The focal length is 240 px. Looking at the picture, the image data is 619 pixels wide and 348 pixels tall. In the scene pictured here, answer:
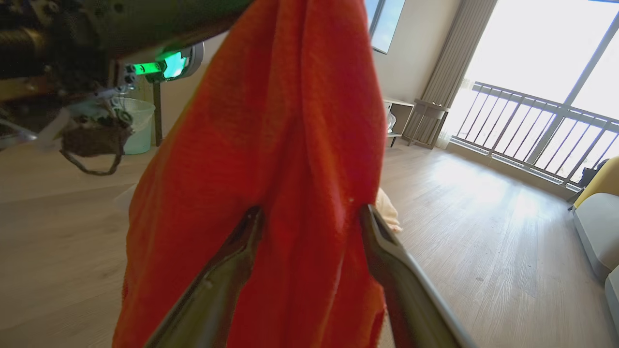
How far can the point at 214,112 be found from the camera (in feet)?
0.293

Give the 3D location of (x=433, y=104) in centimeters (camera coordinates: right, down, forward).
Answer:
(136.8, -75.5, 262.4)

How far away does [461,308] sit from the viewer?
0.795 meters

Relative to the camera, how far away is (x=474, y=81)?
8.964 feet

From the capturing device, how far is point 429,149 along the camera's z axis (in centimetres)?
284.0

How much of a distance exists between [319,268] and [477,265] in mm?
1243

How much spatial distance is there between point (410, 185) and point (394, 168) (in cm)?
26.1

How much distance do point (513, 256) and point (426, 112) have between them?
78.32 inches

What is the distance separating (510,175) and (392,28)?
2.036m

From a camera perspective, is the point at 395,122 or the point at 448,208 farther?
the point at 395,122

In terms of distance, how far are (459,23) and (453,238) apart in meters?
2.608

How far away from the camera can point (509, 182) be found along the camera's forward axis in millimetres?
2356

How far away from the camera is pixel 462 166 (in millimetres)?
2483

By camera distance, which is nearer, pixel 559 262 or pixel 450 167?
pixel 559 262

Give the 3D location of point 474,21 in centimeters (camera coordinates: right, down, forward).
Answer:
(177.3, -162.8, 250.3)

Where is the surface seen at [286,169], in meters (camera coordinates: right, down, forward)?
(-0.009, -0.001, 0.096)

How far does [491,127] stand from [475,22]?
116.4 cm

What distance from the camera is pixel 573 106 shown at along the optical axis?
2244 millimetres

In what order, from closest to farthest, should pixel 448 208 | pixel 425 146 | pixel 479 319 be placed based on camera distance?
1. pixel 479 319
2. pixel 448 208
3. pixel 425 146

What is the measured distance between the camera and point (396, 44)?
2263 millimetres

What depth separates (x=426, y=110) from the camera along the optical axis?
2.759 metres

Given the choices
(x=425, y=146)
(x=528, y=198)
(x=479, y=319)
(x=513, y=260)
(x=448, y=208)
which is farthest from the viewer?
(x=425, y=146)

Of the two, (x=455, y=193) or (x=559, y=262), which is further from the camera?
(x=455, y=193)
